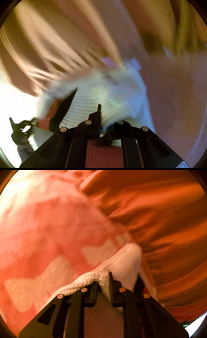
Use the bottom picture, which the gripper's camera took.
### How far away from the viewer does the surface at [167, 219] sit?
18.0 centimetres

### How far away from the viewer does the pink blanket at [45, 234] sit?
10.0 centimetres

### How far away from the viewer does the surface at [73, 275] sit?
11.0 centimetres

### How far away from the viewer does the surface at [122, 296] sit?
7.1 centimetres

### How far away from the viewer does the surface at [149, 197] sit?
17.0 centimetres

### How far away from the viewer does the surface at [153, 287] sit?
33.6 centimetres

